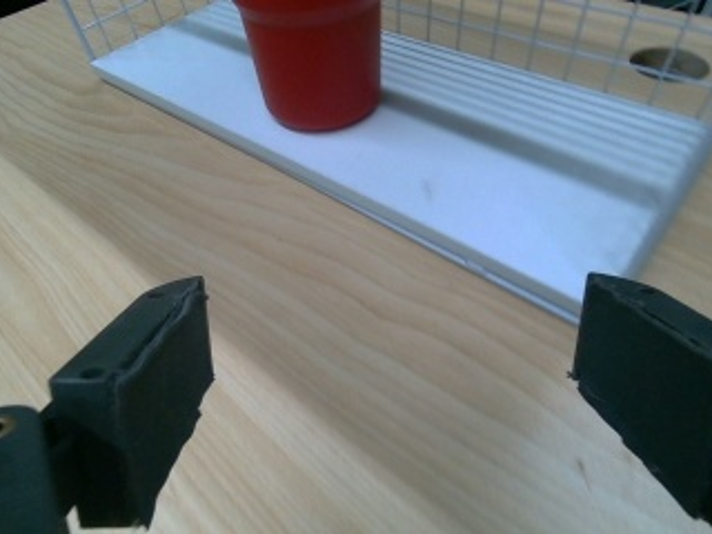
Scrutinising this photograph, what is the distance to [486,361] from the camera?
0.202 m

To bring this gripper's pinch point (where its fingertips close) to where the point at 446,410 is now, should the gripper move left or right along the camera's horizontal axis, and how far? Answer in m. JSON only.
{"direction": "right", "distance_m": 0.028}

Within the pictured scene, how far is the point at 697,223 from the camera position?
245 mm

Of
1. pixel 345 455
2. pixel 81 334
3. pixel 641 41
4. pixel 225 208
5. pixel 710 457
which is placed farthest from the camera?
pixel 641 41

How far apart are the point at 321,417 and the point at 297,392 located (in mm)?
15

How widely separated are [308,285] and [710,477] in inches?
7.22

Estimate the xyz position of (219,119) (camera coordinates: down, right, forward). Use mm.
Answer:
(-95, -88, 308)

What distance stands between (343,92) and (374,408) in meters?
0.170

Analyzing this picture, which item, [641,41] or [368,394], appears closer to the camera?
[368,394]

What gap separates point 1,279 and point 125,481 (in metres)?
0.242

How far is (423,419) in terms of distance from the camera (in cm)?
18.8

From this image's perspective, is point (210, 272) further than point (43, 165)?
No

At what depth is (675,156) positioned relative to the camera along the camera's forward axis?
0.264m

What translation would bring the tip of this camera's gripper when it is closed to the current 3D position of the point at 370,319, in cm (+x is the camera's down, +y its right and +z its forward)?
(1.7, -0.1, 10.7)

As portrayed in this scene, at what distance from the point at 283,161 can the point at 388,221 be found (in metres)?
0.075

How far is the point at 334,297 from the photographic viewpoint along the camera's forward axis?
8.98 inches

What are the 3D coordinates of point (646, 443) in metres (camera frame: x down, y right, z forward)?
(0.028, 0.046, 0.077)

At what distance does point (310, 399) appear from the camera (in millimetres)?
196

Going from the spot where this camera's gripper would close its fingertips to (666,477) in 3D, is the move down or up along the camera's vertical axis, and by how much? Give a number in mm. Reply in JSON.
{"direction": "down", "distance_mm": 25}

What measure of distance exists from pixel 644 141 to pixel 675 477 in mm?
255

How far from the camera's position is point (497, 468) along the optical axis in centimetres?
17.5

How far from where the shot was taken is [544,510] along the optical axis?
16.5 cm

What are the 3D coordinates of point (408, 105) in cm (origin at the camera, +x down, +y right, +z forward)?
(-10.2, 3.3, 30.6)

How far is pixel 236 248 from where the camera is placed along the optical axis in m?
0.252

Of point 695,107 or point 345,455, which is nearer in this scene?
point 345,455

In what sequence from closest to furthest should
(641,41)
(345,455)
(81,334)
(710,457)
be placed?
(710,457) < (345,455) < (81,334) < (641,41)

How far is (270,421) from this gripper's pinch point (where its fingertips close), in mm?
105
